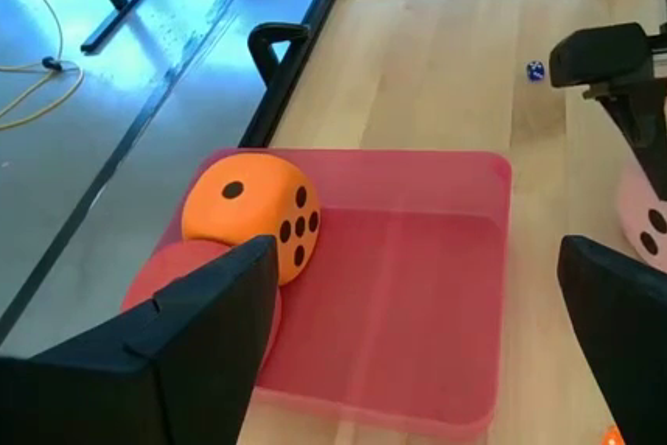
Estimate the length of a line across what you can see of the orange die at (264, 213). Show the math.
Physical size ≈ 10.2 cm
Edge pixels: (198, 182), (316, 238)
Size in pixels = sqrt((316 - 198)^2 + (238 - 182)^2) = 131 px
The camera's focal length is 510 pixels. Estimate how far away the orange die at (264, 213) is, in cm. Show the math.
Distance from the camera = focal length * physical size / size in pixels = 510 * 10.2 / 131 = 39.7 cm
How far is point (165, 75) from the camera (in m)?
2.384
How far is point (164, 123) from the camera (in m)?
2.127
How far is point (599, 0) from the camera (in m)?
0.572
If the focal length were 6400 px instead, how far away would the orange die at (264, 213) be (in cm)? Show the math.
Distance from the camera = focal length * physical size / size in pixels = 6400 * 10.2 / 131 = 498.3 cm
